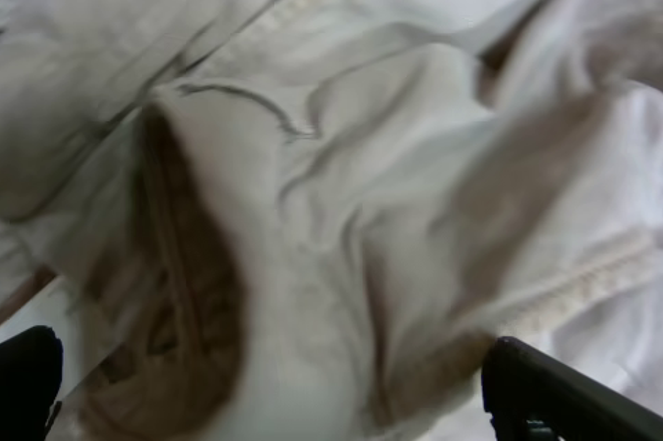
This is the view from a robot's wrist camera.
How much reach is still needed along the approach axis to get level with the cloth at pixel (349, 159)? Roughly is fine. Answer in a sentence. The along-axis distance from the fingertips to the cloth at pixel (349, 159) works out to 8cm.
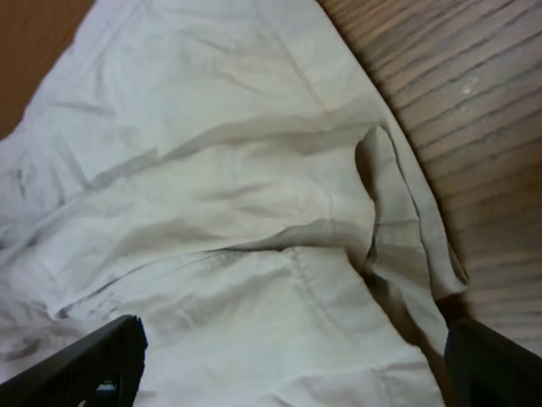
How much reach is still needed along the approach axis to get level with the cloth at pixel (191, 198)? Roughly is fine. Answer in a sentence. The along-axis distance from the fingertips to the cloth at pixel (191, 198) works out to 15cm.
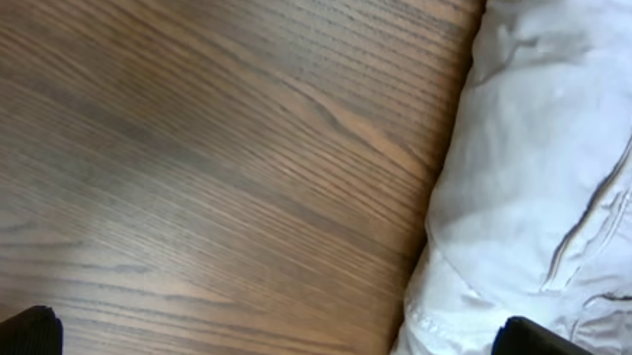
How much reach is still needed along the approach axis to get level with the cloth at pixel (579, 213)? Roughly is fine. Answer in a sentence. The along-axis distance from the fingertips to the cloth at pixel (579, 213) works out to 16cm.
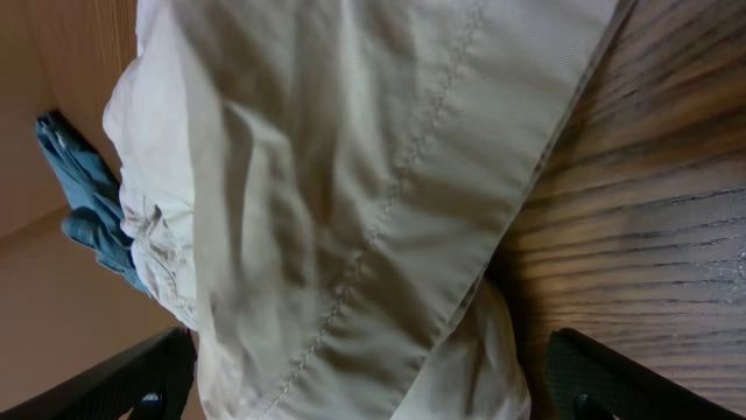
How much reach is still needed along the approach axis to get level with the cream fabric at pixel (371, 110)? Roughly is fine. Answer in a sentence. The along-axis distance from the fingertips to the cream fabric at pixel (371, 110) works out to 4cm.
